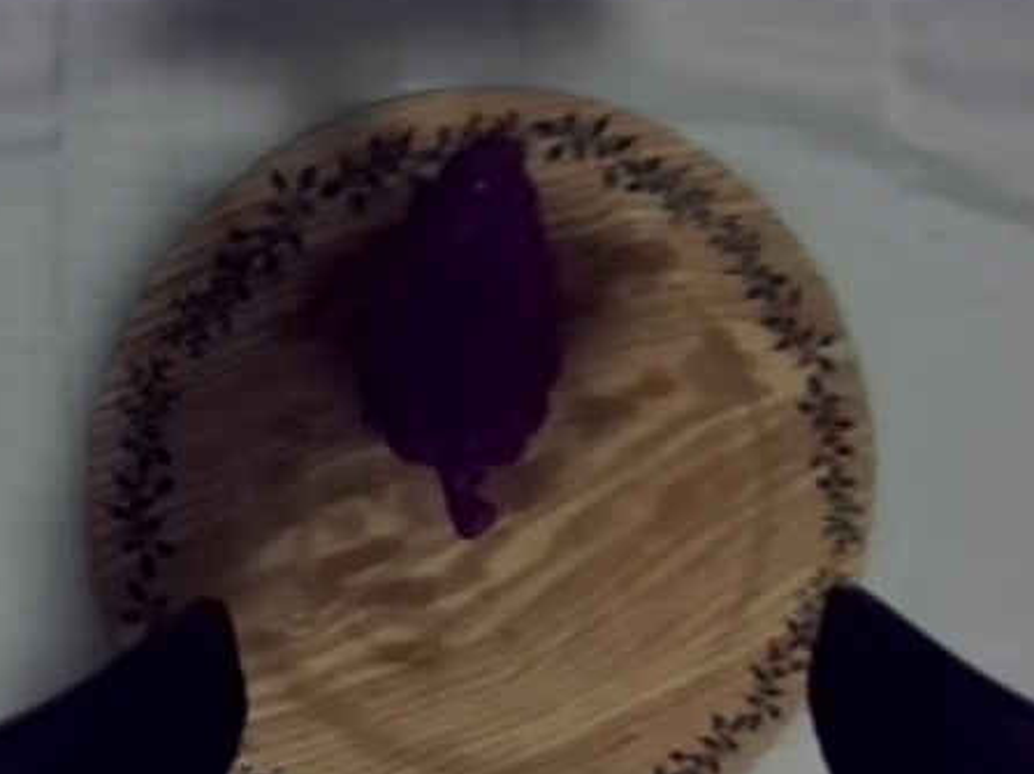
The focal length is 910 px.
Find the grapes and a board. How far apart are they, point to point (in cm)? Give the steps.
Grapes: pixel (469, 320), depth ≈ 27.3 cm
Board: pixel (687, 564), depth ≈ 35.1 cm
Difference across the image ≈ 11.6 cm
Depth difference = 35.1 - 27.3 = 7.8 cm
Total distance = sqrt(difference across the image^2 + depth difference^2) = sqrt(11.6^2 + 7.8^2) = 14.0 cm
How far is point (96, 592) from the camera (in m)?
0.288
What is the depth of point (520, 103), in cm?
30.6
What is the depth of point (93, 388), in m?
0.280
